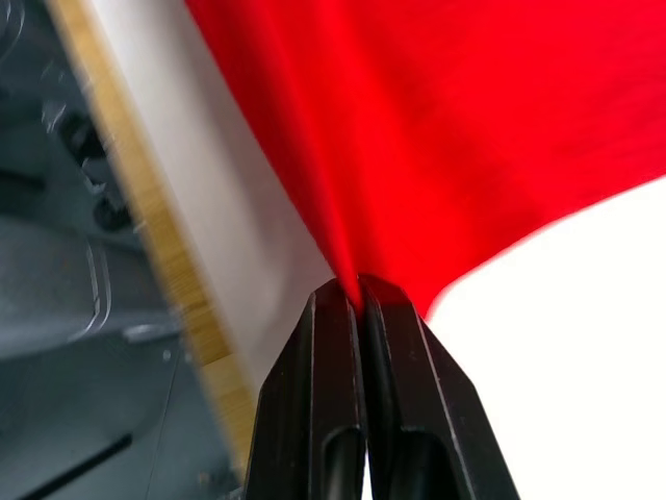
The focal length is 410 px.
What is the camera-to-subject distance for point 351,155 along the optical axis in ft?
0.355

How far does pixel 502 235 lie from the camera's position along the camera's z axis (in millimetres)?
109

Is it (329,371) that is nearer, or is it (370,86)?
(329,371)

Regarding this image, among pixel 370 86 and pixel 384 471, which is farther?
pixel 370 86

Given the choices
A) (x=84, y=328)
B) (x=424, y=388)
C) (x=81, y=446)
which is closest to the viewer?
(x=424, y=388)

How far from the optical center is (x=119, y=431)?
0.816m

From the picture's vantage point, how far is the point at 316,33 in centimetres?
11.5

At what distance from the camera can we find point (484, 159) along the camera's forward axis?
0.111 meters

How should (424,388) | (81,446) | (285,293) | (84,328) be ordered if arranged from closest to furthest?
(424,388) → (285,293) → (84,328) → (81,446)

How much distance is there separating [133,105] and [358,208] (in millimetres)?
89

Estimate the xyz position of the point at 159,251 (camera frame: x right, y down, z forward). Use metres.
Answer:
(-0.056, 0.002, 0.132)

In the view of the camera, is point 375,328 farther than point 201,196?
No

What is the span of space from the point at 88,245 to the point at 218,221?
0.276 metres

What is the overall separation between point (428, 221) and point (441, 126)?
0.028 m

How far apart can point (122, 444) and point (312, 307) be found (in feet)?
3.068

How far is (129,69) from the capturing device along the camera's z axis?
5.42 inches

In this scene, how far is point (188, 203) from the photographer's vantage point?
129mm

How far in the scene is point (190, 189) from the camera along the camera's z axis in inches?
5.09

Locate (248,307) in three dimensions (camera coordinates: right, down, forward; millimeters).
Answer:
(-25, 18, 119)

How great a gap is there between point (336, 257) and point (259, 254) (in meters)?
0.033

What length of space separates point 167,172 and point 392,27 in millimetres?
83

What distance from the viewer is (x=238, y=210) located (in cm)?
12.3

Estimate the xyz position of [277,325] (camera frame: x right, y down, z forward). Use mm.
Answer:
(-16, 22, 115)
